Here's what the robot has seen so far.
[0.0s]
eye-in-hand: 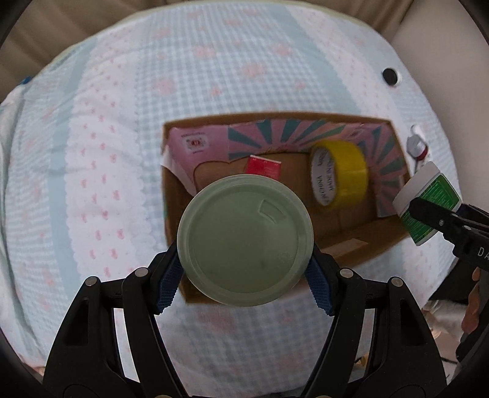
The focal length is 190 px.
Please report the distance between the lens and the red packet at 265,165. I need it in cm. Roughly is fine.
Its depth is about 22cm.
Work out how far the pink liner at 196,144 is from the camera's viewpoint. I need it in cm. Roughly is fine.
It's 20cm away.
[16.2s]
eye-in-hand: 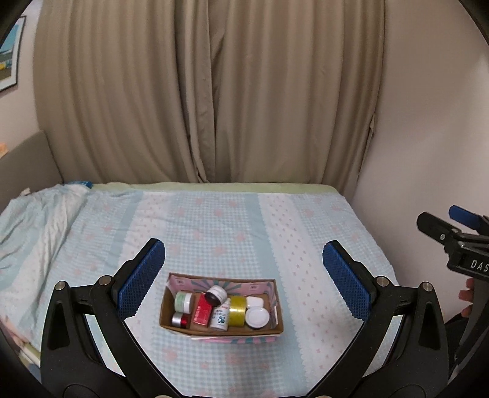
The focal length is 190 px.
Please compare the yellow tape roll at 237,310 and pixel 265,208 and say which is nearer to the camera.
That's the yellow tape roll at 237,310.
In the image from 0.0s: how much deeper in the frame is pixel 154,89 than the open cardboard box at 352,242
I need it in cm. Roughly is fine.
About 7cm further away.
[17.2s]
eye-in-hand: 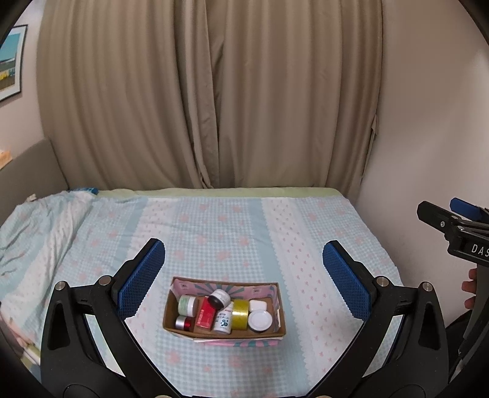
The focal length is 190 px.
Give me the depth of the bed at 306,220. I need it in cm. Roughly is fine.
Somewhere near 84cm.
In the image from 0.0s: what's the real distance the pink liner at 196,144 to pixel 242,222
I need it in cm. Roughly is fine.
That's roughly 13cm.
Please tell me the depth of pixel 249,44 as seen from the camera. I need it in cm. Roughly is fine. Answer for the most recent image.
The camera is 66cm from pixel 249,44.
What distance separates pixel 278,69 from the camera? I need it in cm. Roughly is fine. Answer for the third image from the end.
Roughly 31cm from the viewpoint.
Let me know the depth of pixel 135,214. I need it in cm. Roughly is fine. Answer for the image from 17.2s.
82cm or so.
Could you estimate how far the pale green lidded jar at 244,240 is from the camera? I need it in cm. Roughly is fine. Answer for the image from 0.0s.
It's about 9cm away.
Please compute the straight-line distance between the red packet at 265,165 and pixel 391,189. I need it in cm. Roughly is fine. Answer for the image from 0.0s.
About 21cm apart.
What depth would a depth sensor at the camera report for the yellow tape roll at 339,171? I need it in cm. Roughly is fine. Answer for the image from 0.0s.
Estimated at 18cm.
